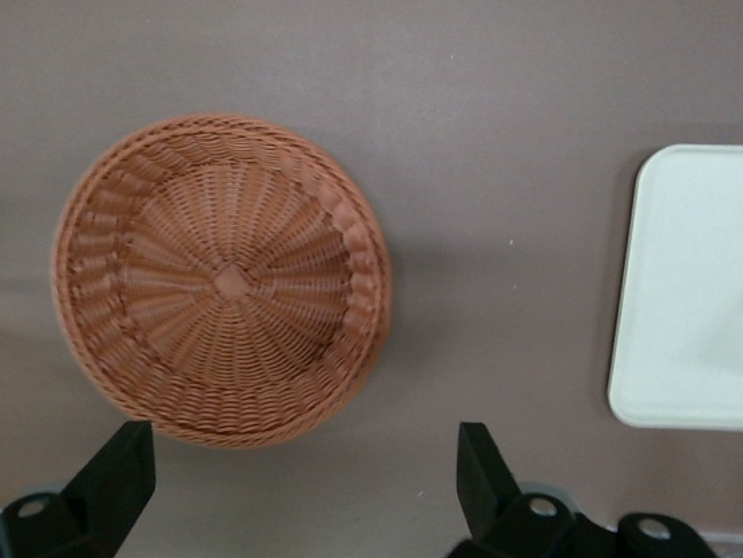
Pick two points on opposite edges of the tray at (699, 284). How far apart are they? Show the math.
Real span ≈ 27.1 cm
Edge pixels: (689, 145), (689, 428)
Span in pixels = 428 − 145 = 283 px
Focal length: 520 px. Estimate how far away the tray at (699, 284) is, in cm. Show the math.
Depth = focal length × real span / span in pixels = 520 × 27.1 / 283 = 49.8 cm
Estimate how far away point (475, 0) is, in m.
0.434
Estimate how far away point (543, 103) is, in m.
0.449
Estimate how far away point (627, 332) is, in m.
0.485
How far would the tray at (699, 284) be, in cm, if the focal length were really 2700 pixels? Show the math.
Depth = focal length × real span / span in pixels = 2700 × 27.1 / 283 = 258.6 cm
